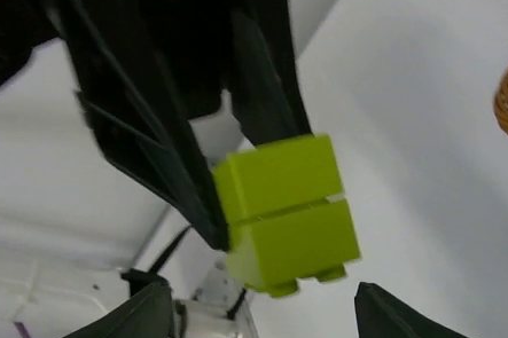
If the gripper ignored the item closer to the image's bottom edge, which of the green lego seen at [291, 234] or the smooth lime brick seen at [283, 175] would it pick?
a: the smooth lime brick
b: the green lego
a

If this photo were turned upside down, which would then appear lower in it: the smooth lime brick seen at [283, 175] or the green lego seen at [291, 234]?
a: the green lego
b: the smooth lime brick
b

